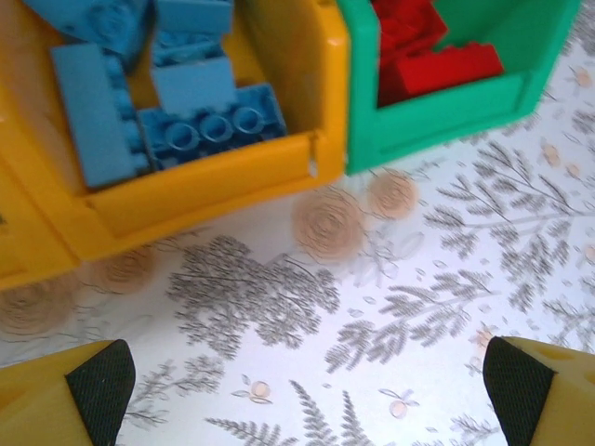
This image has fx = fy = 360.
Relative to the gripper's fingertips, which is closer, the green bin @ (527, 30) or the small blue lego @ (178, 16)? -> The small blue lego.
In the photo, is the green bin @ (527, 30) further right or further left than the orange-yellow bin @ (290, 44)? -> Right.
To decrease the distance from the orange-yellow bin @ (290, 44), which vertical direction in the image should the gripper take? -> Up.
